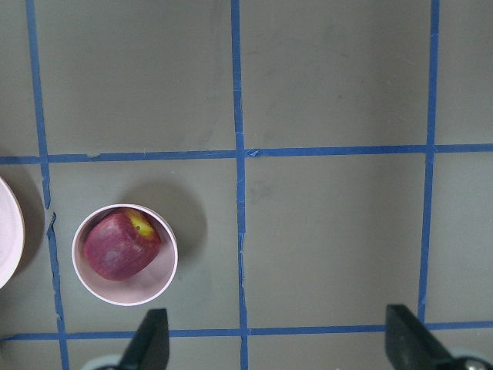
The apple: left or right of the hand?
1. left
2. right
1.

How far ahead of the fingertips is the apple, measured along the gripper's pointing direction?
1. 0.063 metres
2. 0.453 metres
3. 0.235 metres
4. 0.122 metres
3.

